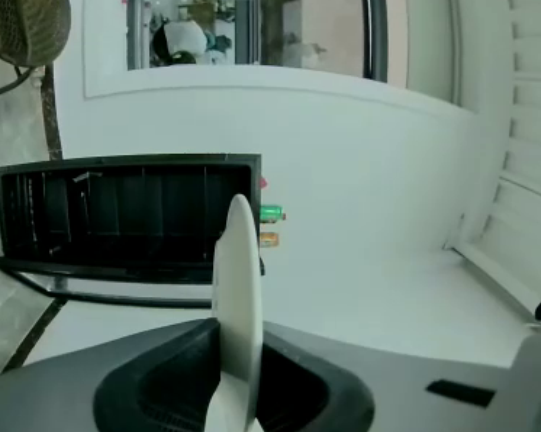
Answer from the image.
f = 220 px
Q: Estimate the distance from the camera to point (x=132, y=131). A rough figure will do.
A: It's about 80 centimetres away.
Q: Is point (x=176, y=192) or point (x=276, y=135) the nearer one?
A: Point (x=176, y=192) is closer.
Q: what depth is point (x=266, y=263) at
A rough figure will do.
A: 116 centimetres from the camera.
Q: From this vantage point, how far off is point (x=392, y=296)? A rough figure will do.
A: I'd estimate 108 centimetres.
